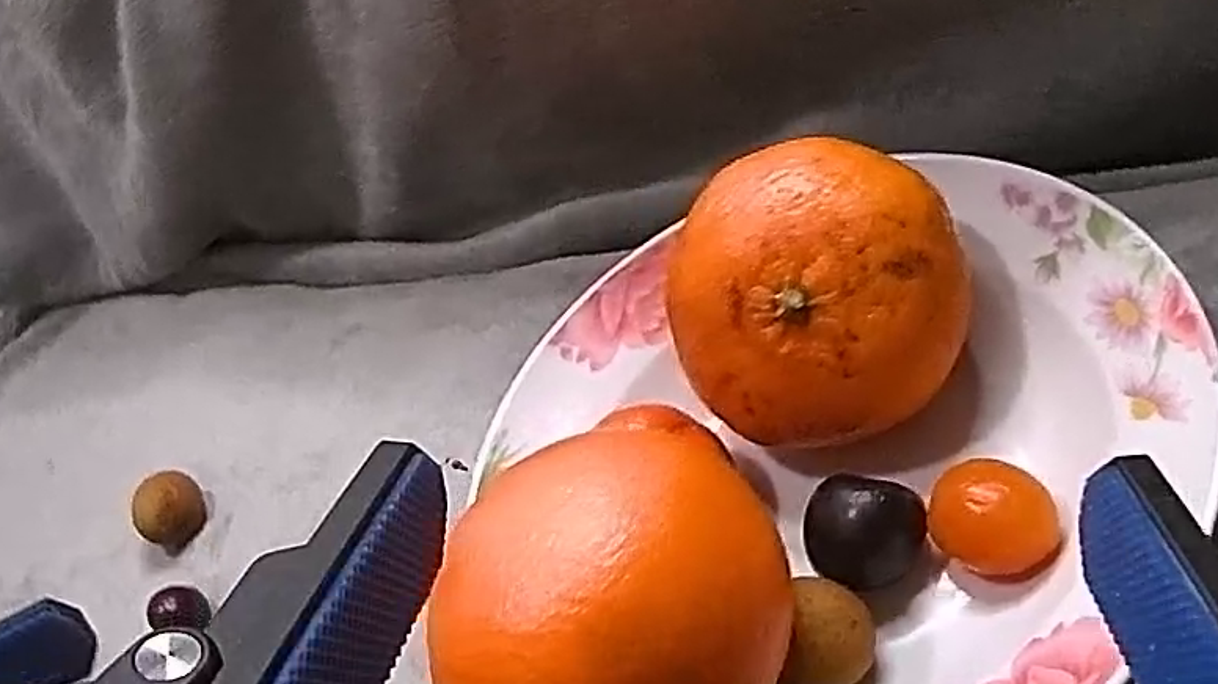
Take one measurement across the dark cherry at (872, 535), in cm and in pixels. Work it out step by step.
True size ≈ 2.7 cm
Edges: (806, 511), (924, 555)
Apparent size = √((924 - 806)² + (555 - 511)²) = 126 px
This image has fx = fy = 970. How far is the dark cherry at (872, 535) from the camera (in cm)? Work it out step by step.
Depth = focal length · true size / apparent size = 970 · 2.7 / 126 = 20.8 cm
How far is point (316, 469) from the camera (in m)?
0.299
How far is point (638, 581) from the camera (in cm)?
14.1
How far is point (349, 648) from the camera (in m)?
0.084
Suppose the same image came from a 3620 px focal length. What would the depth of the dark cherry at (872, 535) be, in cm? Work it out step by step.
Depth = focal length · true size / apparent size = 3620 · 2.7 / 126 = 77.6 cm
